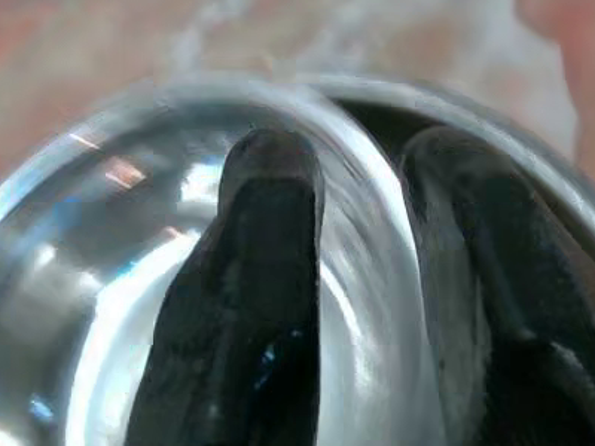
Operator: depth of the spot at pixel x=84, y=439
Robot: 17.0 cm
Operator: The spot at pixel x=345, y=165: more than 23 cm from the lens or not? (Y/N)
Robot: N
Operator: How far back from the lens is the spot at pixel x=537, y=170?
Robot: 14.6 cm
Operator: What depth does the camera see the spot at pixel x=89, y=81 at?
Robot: 29.4 cm
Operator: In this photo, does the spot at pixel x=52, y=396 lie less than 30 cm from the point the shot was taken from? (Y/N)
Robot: Y
